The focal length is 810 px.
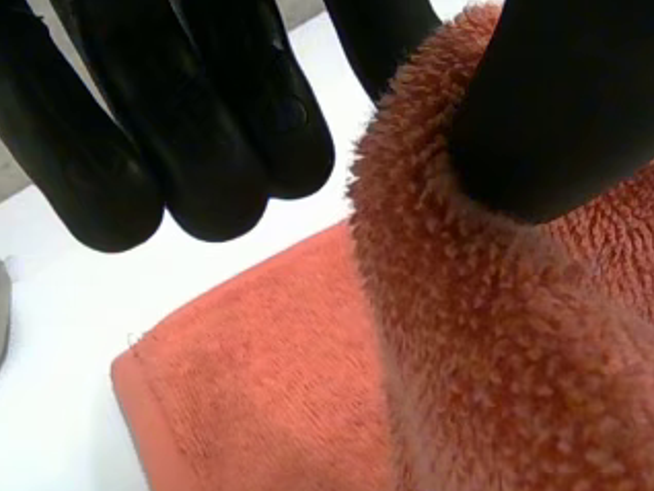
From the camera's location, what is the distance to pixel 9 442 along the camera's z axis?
0.344m

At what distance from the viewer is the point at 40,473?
32.0cm

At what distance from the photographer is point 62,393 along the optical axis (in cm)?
36.2

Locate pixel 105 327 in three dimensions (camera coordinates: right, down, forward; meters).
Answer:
(-0.110, 0.041, 0.398)

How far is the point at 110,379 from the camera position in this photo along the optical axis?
1.175 ft

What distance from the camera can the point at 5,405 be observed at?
36.8cm

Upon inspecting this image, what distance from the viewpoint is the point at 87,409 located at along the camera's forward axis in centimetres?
34.5

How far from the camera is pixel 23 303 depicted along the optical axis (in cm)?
45.8

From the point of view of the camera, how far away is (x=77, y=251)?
1.617 ft

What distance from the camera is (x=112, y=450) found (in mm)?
315
